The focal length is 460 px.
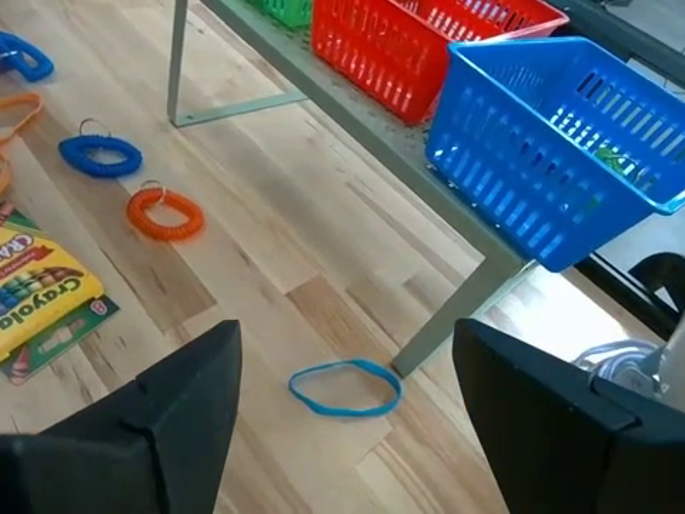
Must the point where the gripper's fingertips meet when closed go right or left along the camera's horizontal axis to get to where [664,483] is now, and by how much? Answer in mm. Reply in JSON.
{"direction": "right", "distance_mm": 33}

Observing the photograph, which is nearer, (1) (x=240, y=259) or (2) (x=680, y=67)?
(1) (x=240, y=259)

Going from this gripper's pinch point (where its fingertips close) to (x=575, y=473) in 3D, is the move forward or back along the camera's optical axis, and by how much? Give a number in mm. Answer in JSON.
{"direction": "back", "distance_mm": 42}

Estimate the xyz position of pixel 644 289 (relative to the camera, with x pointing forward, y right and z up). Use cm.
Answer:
(45.6, 28.9, -3.1)

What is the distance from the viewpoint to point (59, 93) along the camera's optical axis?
40.0cm

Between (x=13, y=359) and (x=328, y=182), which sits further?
(x=328, y=182)

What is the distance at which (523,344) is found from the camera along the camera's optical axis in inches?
3.59

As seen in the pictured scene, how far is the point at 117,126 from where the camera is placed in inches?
15.69

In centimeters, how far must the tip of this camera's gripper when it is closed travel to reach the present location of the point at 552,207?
13.4

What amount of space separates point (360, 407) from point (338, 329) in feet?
0.195

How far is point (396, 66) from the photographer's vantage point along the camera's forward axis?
10.19 inches

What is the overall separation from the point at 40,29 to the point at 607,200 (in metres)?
0.540

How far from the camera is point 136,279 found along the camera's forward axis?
0.309 m

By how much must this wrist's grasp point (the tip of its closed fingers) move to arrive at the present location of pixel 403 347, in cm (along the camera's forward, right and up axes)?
(20.6, 3.7, -4.3)

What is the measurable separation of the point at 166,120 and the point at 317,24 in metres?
0.208

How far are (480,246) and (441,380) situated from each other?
5.53 inches

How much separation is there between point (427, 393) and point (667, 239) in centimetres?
39.4

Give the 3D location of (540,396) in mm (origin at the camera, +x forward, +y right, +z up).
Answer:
(75, 31, -22)

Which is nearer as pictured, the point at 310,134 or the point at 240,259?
the point at 240,259

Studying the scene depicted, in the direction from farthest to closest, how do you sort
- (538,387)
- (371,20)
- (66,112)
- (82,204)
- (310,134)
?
(310,134), (66,112), (82,204), (371,20), (538,387)

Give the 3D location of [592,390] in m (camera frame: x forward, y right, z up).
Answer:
(0.072, 0.038, -0.020)

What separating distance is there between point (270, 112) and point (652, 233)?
1.489 feet

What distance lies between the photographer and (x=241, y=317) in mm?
318

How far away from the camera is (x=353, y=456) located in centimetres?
28.3

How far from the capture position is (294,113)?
0.499 meters

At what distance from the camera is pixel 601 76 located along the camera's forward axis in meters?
0.294

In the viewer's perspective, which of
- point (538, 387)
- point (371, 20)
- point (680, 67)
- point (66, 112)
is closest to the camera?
point (538, 387)
